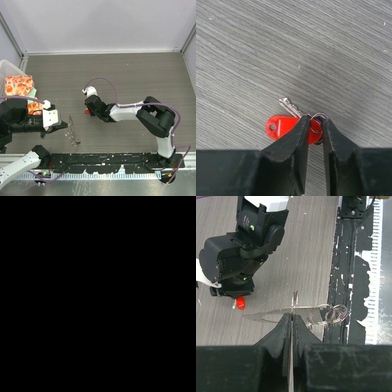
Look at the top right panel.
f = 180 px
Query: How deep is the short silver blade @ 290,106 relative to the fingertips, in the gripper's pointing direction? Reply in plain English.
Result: Close to 1.5 cm.
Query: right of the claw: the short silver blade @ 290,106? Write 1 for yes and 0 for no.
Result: 0
